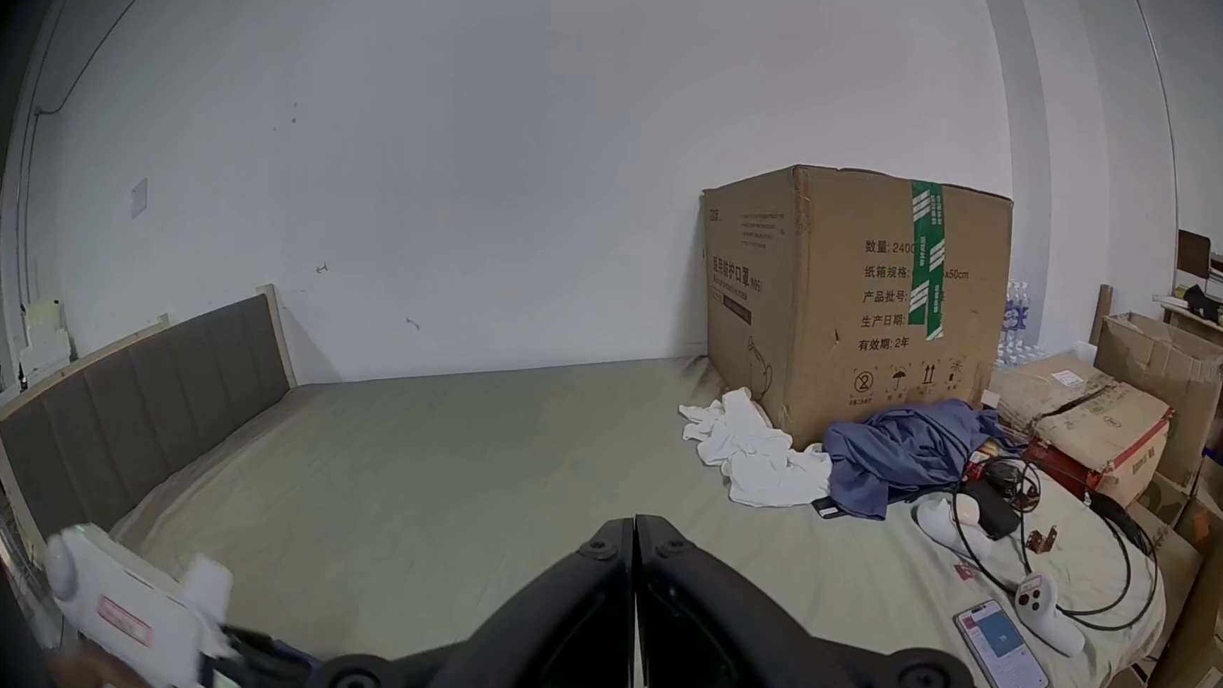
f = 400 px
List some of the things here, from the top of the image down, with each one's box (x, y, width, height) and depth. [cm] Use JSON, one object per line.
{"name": "large brown cardboard box", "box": [704, 165, 308, 284], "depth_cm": 58.7}
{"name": "white cloth", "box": [679, 388, 151, 119], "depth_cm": 60.8}
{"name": "dark blue cloth", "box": [824, 399, 180, 120], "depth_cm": 54.4}
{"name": "white vr controller", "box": [912, 494, 81, 66], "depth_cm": 39.2}

